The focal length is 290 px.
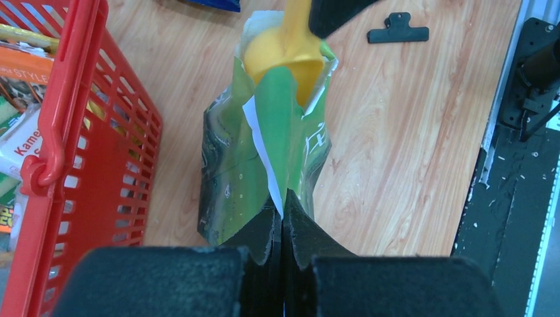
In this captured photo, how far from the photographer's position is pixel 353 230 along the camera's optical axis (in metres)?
0.412

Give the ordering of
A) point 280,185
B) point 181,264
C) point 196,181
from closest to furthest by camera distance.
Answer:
point 181,264 → point 280,185 → point 196,181

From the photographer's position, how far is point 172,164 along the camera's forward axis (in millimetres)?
415

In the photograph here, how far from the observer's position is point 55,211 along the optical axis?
0.181m

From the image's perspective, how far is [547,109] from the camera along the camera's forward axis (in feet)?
1.465

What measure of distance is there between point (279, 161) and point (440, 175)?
392 millimetres

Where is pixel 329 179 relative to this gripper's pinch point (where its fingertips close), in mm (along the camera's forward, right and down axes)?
(273, 67, 10)

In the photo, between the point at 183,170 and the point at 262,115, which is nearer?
the point at 262,115

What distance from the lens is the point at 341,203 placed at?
1.371ft

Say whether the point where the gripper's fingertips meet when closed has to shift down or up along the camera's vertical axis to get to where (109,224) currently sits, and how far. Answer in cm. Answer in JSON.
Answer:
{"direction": "down", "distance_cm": 4.5}

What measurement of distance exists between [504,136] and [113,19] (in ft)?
2.119

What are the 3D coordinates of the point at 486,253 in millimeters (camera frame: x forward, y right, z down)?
(412, 294, 134)

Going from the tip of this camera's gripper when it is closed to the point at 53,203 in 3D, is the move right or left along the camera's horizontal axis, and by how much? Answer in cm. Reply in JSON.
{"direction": "left", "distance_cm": 14.6}

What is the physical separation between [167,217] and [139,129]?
0.447 ft

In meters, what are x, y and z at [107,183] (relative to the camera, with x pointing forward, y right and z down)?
(0.266, -0.166, 0.021)

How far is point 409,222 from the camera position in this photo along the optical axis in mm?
418

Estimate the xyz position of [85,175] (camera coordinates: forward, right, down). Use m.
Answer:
(0.224, -0.159, 0.011)

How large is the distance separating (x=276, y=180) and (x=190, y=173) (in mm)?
325

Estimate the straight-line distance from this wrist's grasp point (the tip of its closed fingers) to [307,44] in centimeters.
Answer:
9.4

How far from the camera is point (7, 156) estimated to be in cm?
24.1

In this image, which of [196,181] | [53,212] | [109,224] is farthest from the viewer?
[196,181]

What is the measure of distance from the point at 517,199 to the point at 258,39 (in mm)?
459

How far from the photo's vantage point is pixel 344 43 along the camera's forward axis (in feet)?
1.515

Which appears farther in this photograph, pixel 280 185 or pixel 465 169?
pixel 465 169

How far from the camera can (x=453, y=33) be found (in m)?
0.476

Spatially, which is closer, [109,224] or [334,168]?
[109,224]

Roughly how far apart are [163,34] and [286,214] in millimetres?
450
